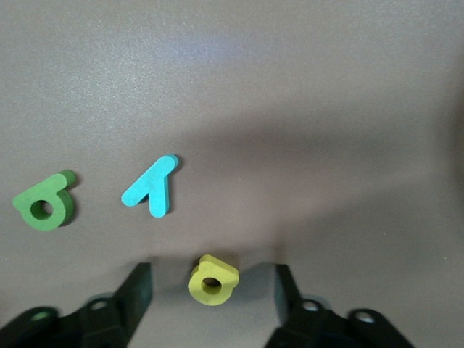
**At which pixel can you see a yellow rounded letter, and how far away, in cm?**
[212, 280], 16 cm

